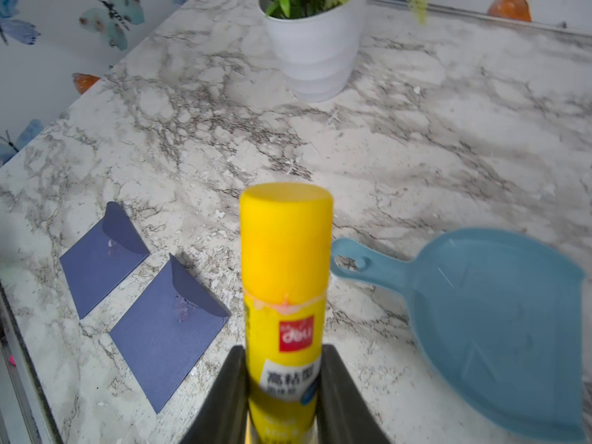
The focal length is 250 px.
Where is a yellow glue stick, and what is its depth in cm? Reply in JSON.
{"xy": [288, 289], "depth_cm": 5.7}
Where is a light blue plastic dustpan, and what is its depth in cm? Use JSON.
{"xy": [487, 289], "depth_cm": 22.4}
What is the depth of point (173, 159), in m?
0.392
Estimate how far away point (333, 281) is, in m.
0.260
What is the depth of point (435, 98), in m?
0.324
